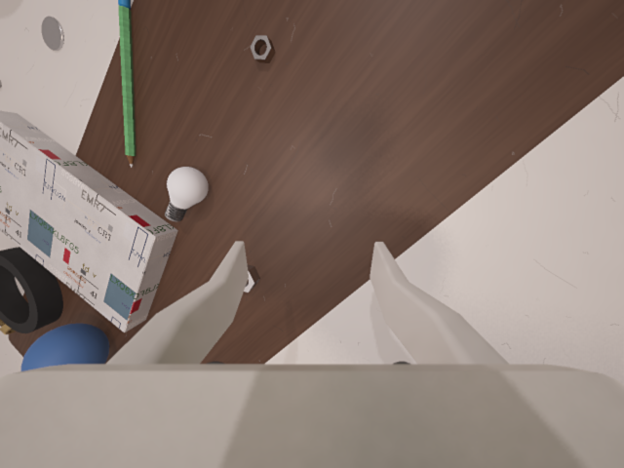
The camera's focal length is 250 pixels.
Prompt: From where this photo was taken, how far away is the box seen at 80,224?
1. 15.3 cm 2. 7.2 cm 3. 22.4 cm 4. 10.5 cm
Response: 3

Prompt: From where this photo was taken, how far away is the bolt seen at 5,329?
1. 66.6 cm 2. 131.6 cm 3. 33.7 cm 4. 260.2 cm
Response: 3

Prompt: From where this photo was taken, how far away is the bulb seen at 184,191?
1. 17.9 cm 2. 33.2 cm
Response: 1

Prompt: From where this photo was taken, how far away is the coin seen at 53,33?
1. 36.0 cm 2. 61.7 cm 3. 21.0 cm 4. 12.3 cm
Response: 3

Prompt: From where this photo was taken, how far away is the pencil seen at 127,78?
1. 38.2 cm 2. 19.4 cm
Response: 2

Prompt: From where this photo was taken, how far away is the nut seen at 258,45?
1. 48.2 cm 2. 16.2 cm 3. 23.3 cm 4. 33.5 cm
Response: 2

